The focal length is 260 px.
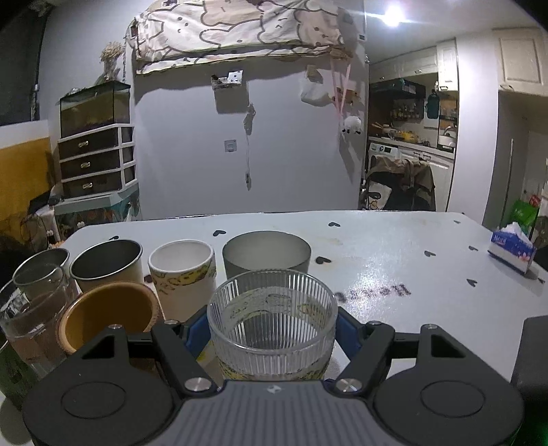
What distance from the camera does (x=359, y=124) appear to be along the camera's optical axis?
1069 mm

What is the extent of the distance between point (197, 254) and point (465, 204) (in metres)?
2.082

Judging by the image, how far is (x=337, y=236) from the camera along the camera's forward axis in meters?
0.518

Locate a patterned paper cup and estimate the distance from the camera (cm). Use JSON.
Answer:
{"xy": [183, 271], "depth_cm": 20.8}

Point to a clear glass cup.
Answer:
(272, 326)

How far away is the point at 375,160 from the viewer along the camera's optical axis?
3.886 feet

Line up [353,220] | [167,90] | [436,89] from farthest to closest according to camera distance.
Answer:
[436,89], [167,90], [353,220]

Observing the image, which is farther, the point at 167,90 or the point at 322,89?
the point at 322,89

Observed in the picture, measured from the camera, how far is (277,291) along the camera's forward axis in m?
0.163

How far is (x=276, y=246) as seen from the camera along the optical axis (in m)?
0.235

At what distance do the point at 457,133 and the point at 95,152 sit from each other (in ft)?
7.879

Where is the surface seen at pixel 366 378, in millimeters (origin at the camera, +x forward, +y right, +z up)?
(63, 26, -36)

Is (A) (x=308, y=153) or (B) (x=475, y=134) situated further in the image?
(B) (x=475, y=134)

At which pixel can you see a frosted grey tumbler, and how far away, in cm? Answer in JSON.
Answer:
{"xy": [267, 254], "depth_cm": 22.4}

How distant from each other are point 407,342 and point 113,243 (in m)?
0.289

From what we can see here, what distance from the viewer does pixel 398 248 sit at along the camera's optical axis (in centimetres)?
47.1

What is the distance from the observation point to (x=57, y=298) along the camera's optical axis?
0.427 feet

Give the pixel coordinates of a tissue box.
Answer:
(512, 249)

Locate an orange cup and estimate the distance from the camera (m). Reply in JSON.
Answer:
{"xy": [110, 316], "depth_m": 0.149}

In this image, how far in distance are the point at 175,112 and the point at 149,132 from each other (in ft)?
0.508

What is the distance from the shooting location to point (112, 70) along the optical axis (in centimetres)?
76.2

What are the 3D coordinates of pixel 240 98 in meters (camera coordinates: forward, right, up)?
(1.000, -0.151, 0.685)
